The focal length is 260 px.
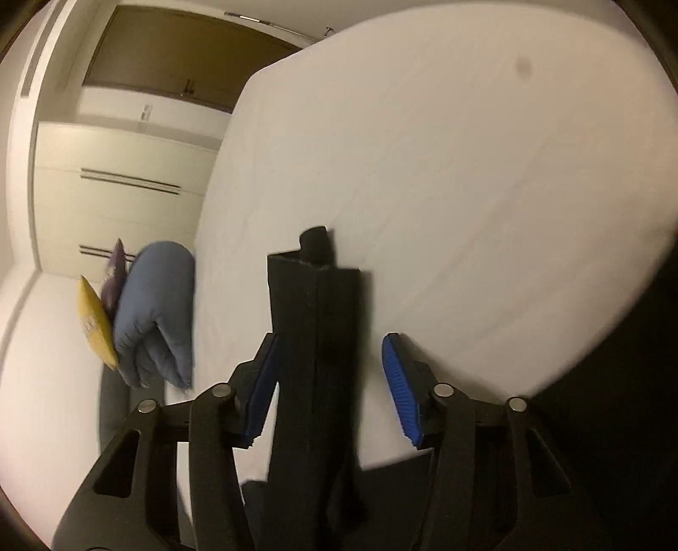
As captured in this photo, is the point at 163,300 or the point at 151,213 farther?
the point at 151,213

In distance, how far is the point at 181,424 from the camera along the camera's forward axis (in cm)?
6.7

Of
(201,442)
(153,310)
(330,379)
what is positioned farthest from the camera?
(153,310)

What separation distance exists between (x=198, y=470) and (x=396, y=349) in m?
0.090

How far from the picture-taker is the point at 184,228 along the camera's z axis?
2.000 meters

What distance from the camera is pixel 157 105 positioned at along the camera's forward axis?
162.2 cm

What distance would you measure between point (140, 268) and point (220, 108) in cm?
189.2

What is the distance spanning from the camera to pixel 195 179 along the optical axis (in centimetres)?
184.9

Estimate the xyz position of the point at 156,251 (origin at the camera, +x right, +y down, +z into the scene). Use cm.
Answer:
(-87.8, -10.5, 103.9)

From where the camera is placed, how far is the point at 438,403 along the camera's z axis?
7.6 cm

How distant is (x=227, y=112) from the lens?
201.0 cm

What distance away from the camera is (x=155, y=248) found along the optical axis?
1070mm

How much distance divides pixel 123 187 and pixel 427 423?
2453 millimetres

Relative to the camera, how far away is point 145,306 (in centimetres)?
73.7

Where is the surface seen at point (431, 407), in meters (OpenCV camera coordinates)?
(0.032, 0.046, 0.077)

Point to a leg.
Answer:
[315, 323]

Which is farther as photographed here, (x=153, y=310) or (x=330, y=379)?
(x=153, y=310)

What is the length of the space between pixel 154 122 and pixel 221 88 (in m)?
0.726
